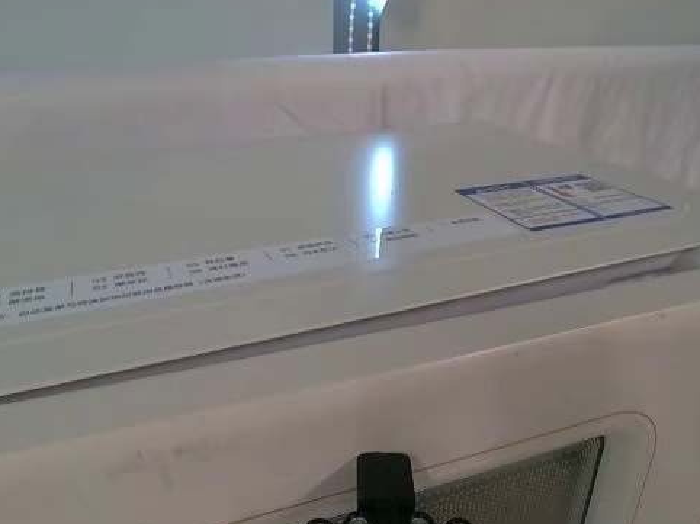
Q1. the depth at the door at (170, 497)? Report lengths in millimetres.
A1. 161 mm

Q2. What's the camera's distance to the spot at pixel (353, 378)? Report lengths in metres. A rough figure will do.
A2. 0.17 m

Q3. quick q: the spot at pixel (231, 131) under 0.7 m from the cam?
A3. yep

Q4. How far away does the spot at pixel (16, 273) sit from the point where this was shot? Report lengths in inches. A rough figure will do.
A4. 8 in

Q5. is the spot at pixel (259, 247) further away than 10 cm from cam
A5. yep

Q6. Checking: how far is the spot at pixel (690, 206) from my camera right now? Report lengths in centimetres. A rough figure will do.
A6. 29 cm

